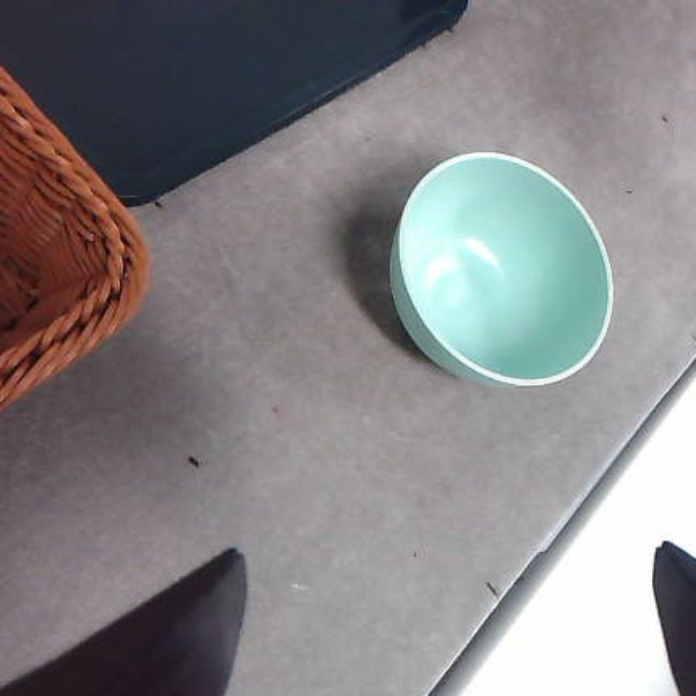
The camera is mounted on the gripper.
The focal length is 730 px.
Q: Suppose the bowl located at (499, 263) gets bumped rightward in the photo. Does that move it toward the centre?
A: No
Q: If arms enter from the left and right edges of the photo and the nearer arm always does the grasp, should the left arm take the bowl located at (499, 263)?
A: No
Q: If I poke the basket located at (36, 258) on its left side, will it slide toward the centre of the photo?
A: Yes
